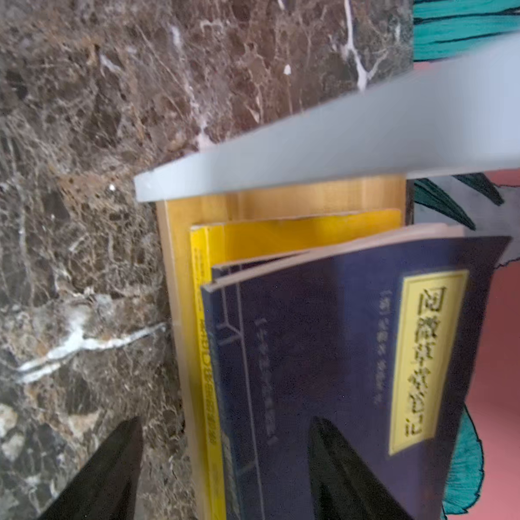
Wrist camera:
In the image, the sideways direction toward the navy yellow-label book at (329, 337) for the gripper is right.
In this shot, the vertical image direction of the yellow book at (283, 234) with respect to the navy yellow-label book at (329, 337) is up.
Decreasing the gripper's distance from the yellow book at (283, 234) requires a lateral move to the right.
